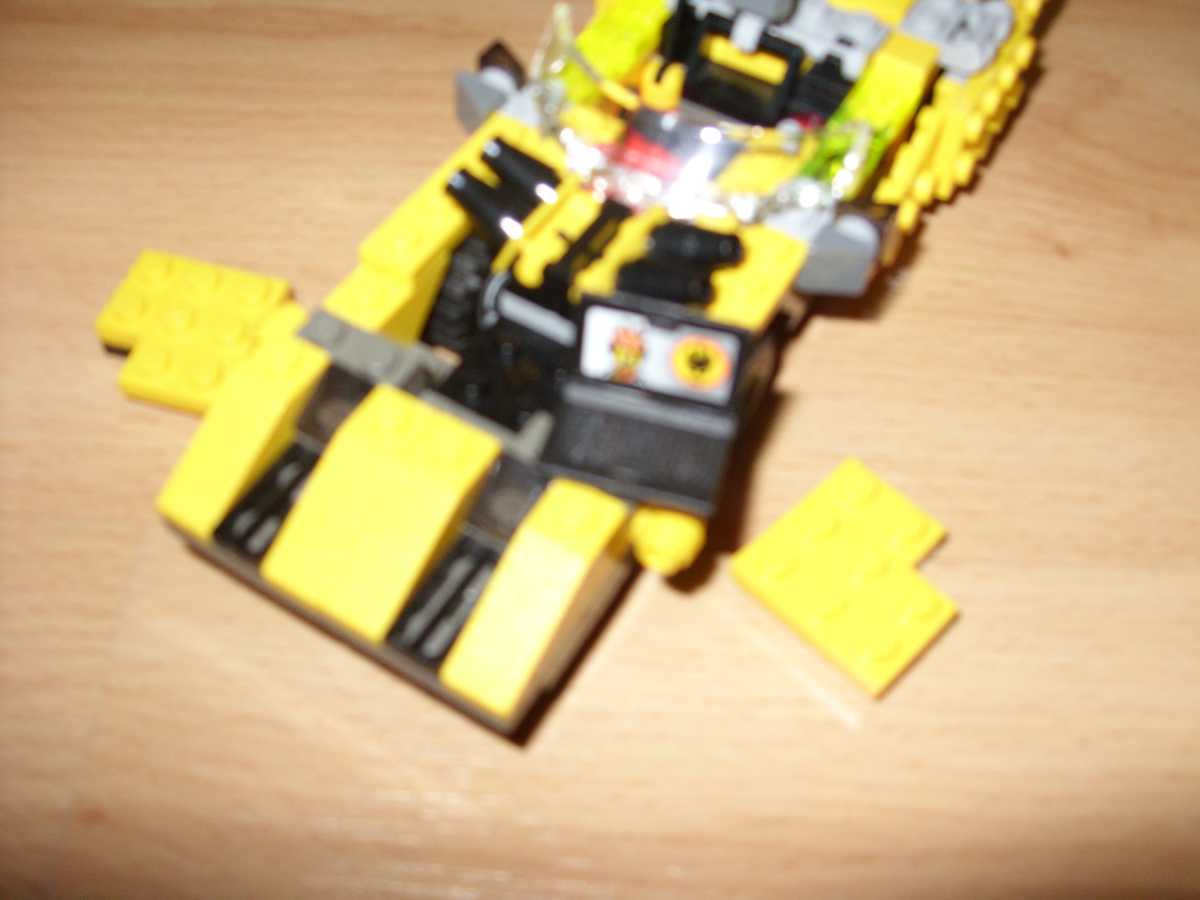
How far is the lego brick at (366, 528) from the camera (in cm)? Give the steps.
Opposite edges: (437, 408), (314, 609)
True span ≈ 2.6 cm
Apparent span = sqrt((437 - 314)^2 + (609 - 408)^2) = 236 px
Focal length ≈ 1320 px
Depth = focal length * true span / apparent span = 1320 * 2.6 / 236 = 14.5 cm
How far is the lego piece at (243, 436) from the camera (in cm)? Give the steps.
Opposite edges: (305, 311), (167, 519)
True span ≈ 2.9 cm
Apparent span = sqrt((305 - 167)^2 + (519 - 311)^2) = 250 px
Depth = focal length * true span / apparent span = 1320 * 2.9 / 250 = 15.3 cm
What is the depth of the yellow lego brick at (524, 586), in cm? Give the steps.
Opposite edges: (606, 494), (478, 706)
True span ≈ 2.6 cm
Apparent span = sqrt((606 - 478)^2 + (706 - 494)^2) = 248 px
Depth = focal length * true span / apparent span = 1320 * 2.6 / 248 = 13.8 cm
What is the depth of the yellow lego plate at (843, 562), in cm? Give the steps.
Opposite edges: (789, 508), (932, 639)
True span ≈ 2.5 cm
Apparent span = sqrt((932 - 789)^2 + (639 - 508)^2) = 194 px
Depth = focal length * true span / apparent span = 1320 * 2.5 / 194 = 17.0 cm
